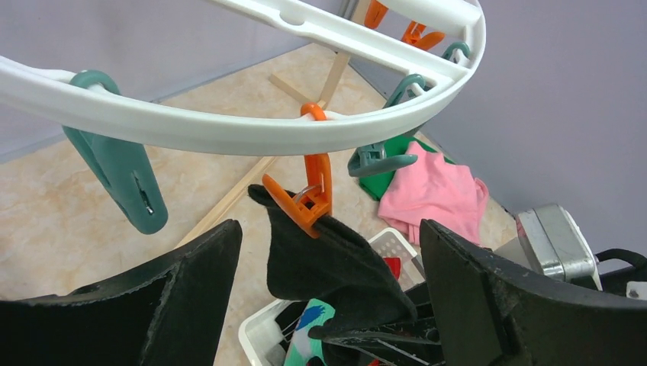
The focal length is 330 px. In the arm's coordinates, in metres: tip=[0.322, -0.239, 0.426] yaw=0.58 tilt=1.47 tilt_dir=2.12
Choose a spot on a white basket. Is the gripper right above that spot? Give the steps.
White basket: at (259, 331)
Going straight down, the gripper lands at: (280, 297)
Error right in the image ≈ 0.016 m (as if seen from straight overhead; perspective puts the point's pixel left of the landing spot)
Error up in the image ≈ 0.023 m (as if seen from straight overhead; perspective puts the point's pixel below the landing spot)
Image right, in the arm's axes = (cos(yaw), sin(yaw)) = (cos(0.58), sin(0.58)) = (0.836, 0.548)
Image up, in the arm's axes = (-sin(yaw), cos(yaw)) = (-0.548, 0.836)
Move = error right × image right + error up × image up = 0.016 × (0.836, 0.548) + 0.023 × (-0.548, 0.836) = (0.001, 0.028) m
Goal = tip + move = (0.322, -0.239) + (0.001, 0.028) = (0.323, -0.211) m
Length of the move = √(0.001² + 0.028²) = 0.028 m
Lined up (within 0.02 m)? 0.028 ≥ 0.02, so no
